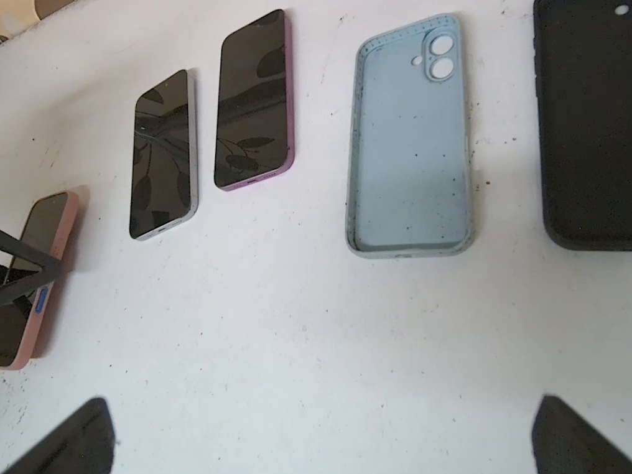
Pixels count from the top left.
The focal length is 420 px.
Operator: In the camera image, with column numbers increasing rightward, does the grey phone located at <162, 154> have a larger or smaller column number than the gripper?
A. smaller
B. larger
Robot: A
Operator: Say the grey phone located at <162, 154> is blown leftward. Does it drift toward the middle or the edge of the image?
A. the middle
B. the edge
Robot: B
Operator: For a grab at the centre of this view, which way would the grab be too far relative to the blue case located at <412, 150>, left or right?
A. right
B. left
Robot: B
